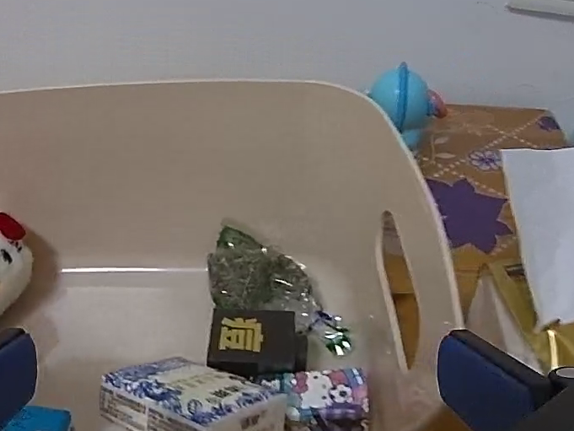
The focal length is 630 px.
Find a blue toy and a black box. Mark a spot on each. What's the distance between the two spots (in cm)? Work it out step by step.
Blue toy: at (404, 98), depth ≈ 41.7 cm
Black box: at (256, 338), depth ≈ 27.6 cm
Gap across the image ≈ 16.5 cm
Depth gap = 41.7 - 27.6 = 14.1 cm
Total distance = sqrt(gap across the image^2 + depth gap^2) = sqrt(16.5^2 + 14.1^2) = 21.7 cm
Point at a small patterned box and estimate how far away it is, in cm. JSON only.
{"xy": [332, 397], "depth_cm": 25.2}
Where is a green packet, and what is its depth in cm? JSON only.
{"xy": [252, 271], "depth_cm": 31.4}
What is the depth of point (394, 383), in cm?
23.5
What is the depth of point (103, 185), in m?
0.33
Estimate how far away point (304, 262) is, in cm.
33.8
